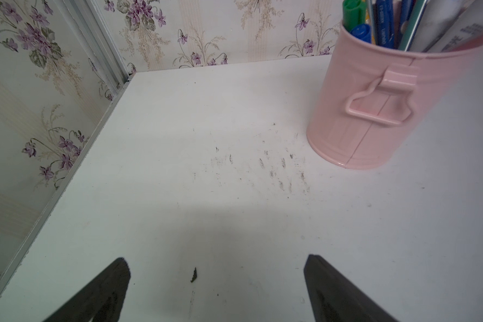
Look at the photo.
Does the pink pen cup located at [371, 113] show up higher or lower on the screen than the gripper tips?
Higher
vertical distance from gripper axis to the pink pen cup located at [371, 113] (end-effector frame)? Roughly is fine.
Up by 0.05 metres
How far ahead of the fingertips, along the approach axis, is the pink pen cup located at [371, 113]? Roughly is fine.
0.09 metres
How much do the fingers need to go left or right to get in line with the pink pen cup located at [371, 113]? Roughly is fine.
Right by 0.12 metres
